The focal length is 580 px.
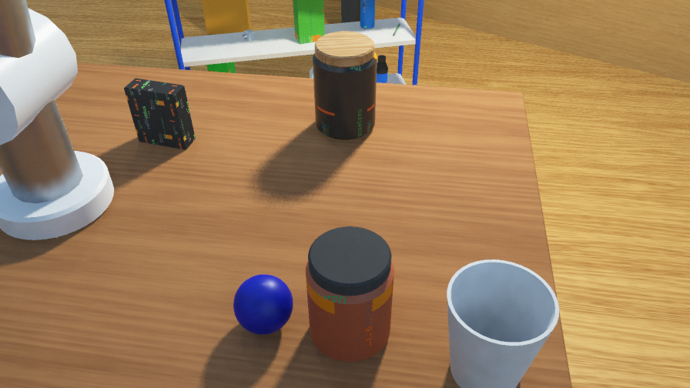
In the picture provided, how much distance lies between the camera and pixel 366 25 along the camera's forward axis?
6.926 feet

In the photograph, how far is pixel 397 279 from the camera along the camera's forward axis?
0.617 metres

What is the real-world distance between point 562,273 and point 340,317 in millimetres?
1537

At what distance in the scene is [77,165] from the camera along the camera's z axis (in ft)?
2.249

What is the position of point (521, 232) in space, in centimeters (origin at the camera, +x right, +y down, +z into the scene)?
(20.4, 4.4, 67.0)

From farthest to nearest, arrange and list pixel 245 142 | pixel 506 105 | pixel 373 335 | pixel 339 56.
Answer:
1. pixel 506 105
2. pixel 245 142
3. pixel 339 56
4. pixel 373 335

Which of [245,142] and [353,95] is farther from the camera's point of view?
[245,142]

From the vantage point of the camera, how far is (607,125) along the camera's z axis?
2.505 meters

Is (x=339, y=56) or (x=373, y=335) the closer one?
(x=373, y=335)

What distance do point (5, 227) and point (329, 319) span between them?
41.2 cm

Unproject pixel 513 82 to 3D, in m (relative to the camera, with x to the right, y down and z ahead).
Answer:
(0.810, -0.535, 2.792)

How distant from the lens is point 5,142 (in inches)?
23.02

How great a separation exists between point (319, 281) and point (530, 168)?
398 millimetres

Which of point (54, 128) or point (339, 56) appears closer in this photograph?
point (54, 128)

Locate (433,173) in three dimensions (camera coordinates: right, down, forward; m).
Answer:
(0.115, -0.027, 0.755)

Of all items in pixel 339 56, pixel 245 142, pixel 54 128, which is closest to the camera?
pixel 54 128

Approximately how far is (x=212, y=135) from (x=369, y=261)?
16.55 inches

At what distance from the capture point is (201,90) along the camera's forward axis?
36.39 inches

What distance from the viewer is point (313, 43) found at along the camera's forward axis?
2.041m

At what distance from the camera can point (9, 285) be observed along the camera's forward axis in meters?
0.614

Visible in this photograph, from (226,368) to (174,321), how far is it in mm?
80

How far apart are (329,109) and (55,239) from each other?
0.372 m

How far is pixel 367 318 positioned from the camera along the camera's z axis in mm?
496
